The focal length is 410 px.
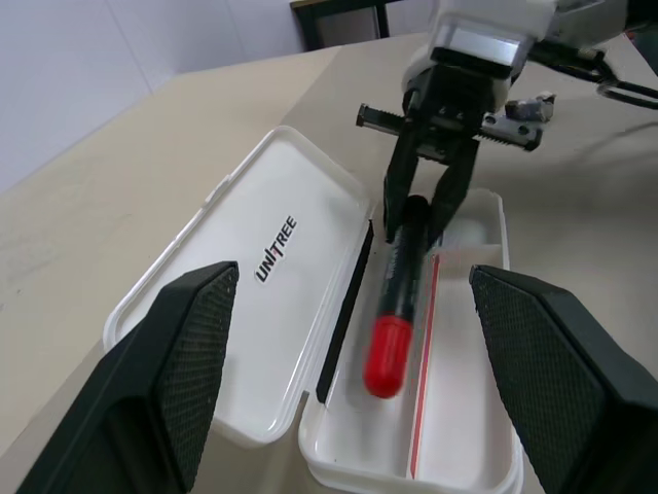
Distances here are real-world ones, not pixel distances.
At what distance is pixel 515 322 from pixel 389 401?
121 millimetres

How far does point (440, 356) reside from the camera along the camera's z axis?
19.9 centimetres

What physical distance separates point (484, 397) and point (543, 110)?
28.4cm

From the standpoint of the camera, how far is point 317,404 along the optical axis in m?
0.191

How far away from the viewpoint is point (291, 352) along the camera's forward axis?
19.7cm

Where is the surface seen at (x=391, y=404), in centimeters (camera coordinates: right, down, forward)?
(3.0, 7.2, 18.6)

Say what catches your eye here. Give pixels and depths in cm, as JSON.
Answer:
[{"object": "red marker", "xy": [396, 304], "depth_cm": 19.8}]

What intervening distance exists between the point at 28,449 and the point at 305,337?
0.561 ft

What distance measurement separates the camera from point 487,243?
0.809 feet

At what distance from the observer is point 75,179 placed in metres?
0.552

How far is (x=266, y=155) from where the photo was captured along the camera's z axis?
247 millimetres

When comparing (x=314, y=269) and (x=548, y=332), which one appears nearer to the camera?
(x=548, y=332)

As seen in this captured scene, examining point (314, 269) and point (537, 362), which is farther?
point (314, 269)

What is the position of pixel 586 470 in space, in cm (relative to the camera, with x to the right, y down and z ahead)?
(4.0, 3.4, 6.1)

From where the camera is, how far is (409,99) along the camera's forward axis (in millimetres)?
228

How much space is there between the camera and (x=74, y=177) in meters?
0.561

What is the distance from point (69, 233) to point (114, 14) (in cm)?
54.2

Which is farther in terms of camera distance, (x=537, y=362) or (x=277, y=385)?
(x=277, y=385)
